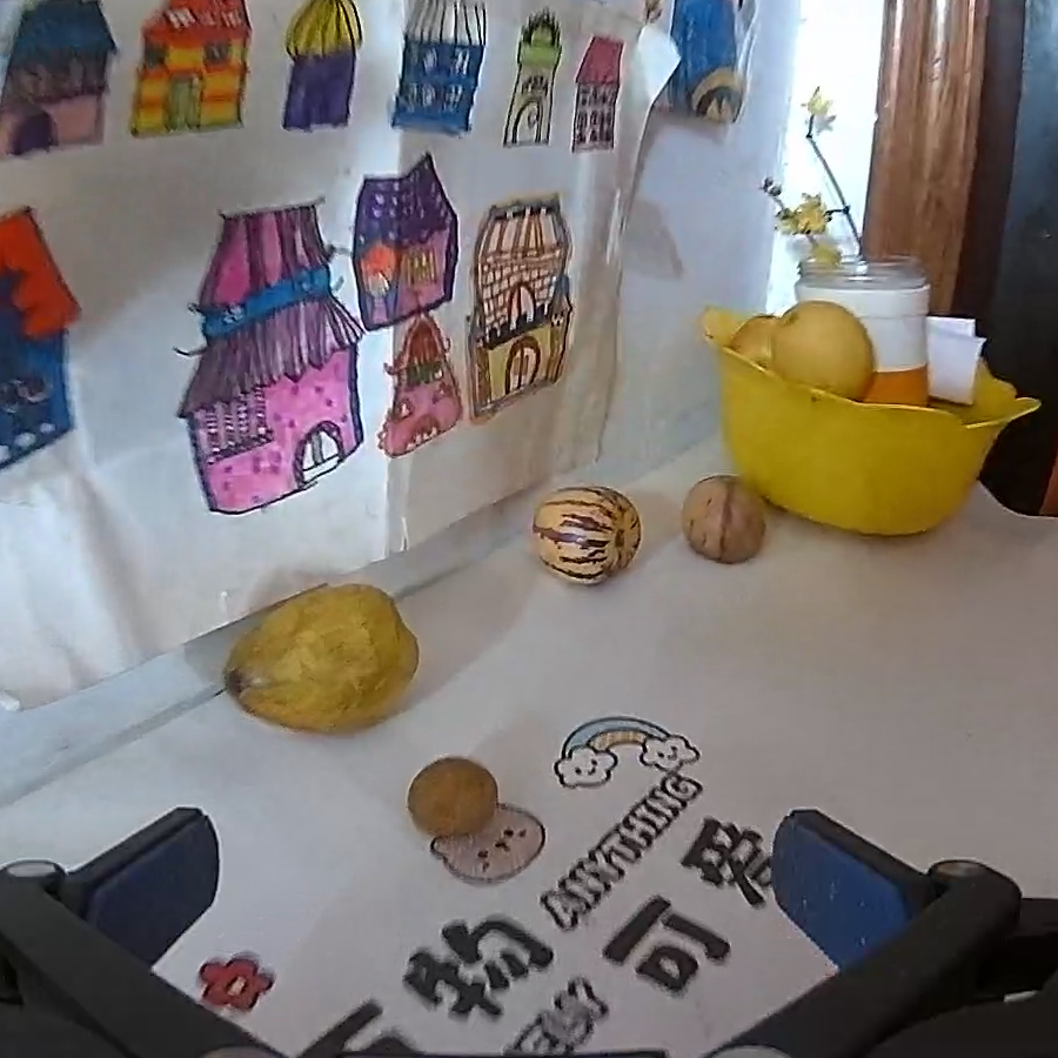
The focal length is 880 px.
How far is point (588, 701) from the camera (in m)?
0.358
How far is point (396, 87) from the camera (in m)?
0.287
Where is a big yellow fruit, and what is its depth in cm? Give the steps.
Pixel: (323, 658)
Opposite edges: (228, 659), (419, 659)
Size in the image = 419 - 228 = 191 px
Real size ≈ 7.0 cm
Depth = focal length * real size / size in the image = 880 * 7.0 / 191 = 32.3 cm
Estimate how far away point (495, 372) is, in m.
0.395
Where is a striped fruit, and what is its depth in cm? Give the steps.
Pixel: (588, 535)
Opposite edges: (533, 539), (642, 531)
Size in the image = sqrt((642 - 533)^2 + (539 - 531)^2) = 109 px
Real size ≈ 5.5 cm
Depth = focal length * real size / size in the image = 880 * 5.5 / 109 = 44.4 cm
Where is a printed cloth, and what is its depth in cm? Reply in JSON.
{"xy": [899, 685], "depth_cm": 37.6}
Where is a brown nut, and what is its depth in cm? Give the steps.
Pixel: (725, 521)
Opposite edges: (724, 475), (724, 564)
Size in the image = 564 - 475 = 89 px
Real size ≈ 4.8 cm
Depth = focal length * real size / size in the image = 880 * 4.8 / 89 = 47.5 cm
